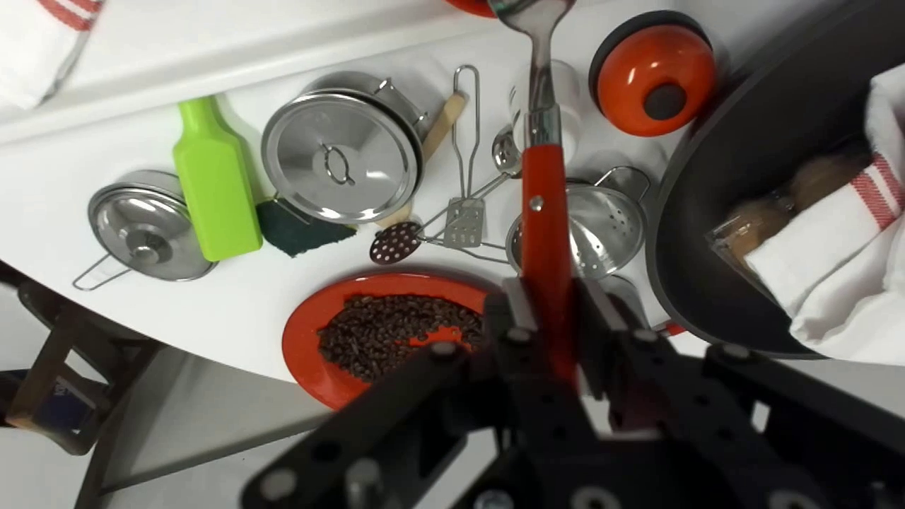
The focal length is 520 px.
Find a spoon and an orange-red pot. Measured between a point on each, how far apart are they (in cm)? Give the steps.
Spoon: pixel (546, 213), depth: about 16.8 cm
Orange-red pot: pixel (654, 79), depth: about 29.0 cm
Gap in the image plane: about 11.8 cm
Depth gap = 29.0 - 16.8 = 12.2 cm
Straight-line distance = sqrt(gap in the image plane^2 + depth gap^2) = sqrt(11.8^2 + 12.2^2) = 17.0 cm
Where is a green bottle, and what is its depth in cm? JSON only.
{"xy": [215, 184], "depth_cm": 36.3}
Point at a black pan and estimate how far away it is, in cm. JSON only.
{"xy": [707, 233], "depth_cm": 37.3}
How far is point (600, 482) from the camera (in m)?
0.07
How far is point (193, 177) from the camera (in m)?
0.35
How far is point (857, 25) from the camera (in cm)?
29.2
